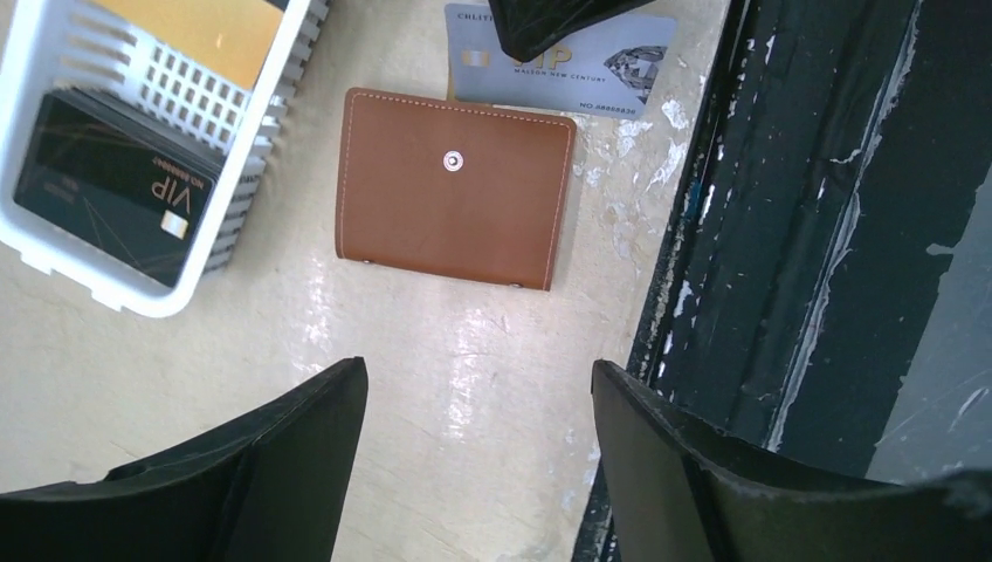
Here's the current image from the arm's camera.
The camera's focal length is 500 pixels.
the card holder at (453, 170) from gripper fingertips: 11.0 cm.
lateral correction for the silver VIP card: Right.
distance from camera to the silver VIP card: 21.0 cm.
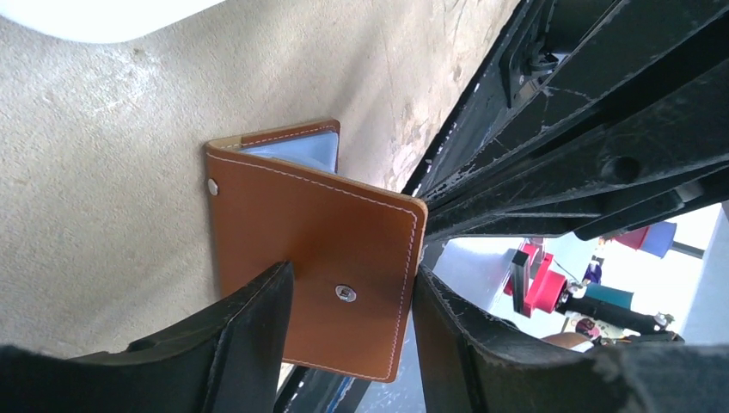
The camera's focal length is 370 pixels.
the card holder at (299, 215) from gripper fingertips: 3.2 cm.
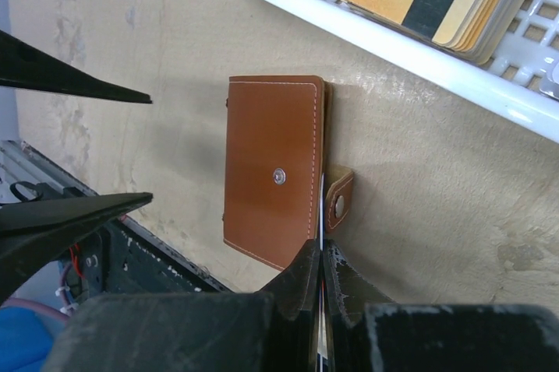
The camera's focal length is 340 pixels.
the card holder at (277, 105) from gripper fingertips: 7.5 cm.
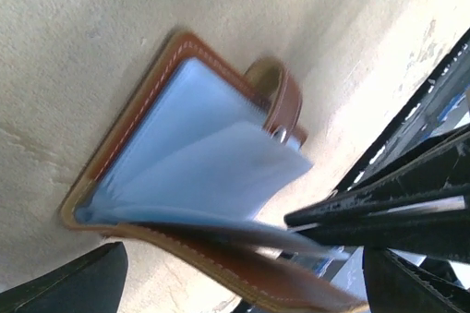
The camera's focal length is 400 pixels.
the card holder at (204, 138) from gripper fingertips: 4.7 cm.
